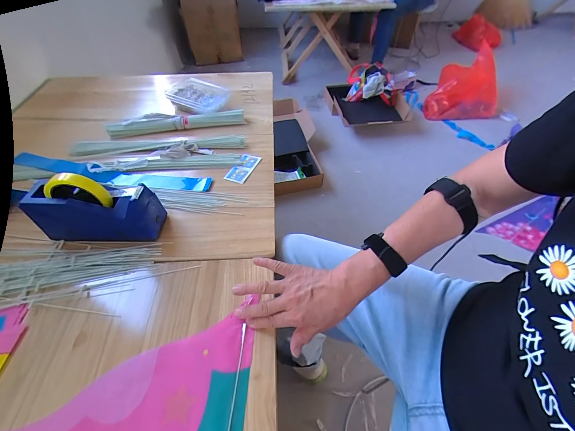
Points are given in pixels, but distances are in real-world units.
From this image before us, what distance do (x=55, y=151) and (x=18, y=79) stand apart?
0.399m

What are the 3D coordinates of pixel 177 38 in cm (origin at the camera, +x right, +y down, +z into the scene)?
(-77.1, -124.6, 194.9)

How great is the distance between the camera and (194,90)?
0.839 metres

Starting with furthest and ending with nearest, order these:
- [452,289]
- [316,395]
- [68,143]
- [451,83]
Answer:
[451,83] → [316,395] → [68,143] → [452,289]

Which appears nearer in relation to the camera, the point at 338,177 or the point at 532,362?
the point at 532,362

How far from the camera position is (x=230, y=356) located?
0.391m

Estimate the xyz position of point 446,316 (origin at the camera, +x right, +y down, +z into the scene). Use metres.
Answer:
(0.225, 0.143, 0.391)

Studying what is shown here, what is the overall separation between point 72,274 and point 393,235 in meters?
0.518

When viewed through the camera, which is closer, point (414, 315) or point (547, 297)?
point (547, 297)

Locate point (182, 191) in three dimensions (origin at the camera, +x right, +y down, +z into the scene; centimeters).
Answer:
(-22.5, -5.1, 59.9)

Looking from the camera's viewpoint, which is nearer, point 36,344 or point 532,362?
point 532,362

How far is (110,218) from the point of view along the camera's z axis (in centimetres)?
47.3

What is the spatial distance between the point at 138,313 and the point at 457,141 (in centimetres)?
168.9

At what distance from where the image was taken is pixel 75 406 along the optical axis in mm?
355

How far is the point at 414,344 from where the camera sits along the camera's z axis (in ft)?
1.288

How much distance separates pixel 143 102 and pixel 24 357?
722 mm

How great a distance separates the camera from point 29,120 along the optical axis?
0.807 m

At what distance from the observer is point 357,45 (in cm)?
224.5

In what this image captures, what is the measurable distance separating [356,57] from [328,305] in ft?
8.166

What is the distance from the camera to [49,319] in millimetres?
427

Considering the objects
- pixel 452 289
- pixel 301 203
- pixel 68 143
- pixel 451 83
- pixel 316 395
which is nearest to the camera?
pixel 452 289

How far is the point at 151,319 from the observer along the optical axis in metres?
0.431

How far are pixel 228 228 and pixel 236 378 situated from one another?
0.259 metres
